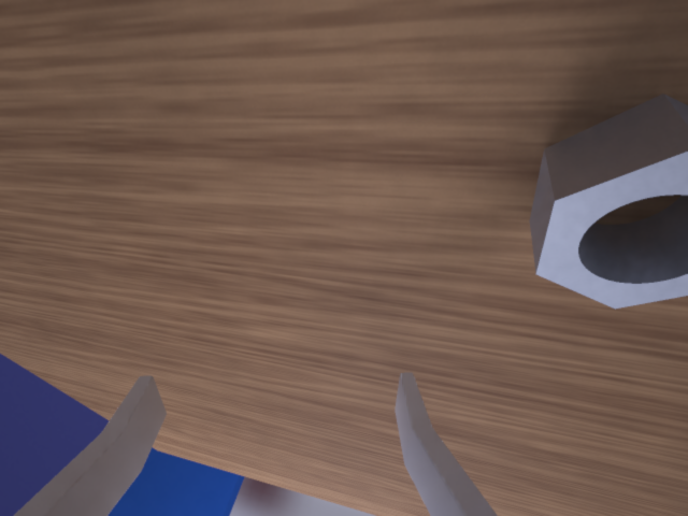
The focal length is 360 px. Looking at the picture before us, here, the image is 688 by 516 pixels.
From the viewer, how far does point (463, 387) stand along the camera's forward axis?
7.15 inches

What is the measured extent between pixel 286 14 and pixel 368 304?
0.345ft

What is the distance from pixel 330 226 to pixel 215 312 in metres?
0.103

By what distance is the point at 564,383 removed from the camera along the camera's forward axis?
6.11 inches

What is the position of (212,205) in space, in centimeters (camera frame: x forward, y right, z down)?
(13.1, -4.8, -1.9)

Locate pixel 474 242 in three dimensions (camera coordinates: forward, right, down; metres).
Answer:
(0.112, 0.041, -0.005)

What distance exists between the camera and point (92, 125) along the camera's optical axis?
0.385ft

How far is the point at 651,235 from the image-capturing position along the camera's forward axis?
87 mm

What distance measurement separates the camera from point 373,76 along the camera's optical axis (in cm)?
8.4

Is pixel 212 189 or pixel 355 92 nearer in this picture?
pixel 355 92

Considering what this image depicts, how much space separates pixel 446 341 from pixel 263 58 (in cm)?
12.6

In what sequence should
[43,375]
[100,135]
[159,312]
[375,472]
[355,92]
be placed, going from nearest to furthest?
[355,92] < [100,135] < [159,312] < [375,472] < [43,375]

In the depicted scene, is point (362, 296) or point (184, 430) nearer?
point (362, 296)

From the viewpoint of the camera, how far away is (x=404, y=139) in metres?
0.093

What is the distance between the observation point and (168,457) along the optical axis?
197.3cm

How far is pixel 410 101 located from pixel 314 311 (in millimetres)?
105

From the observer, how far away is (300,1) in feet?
0.251
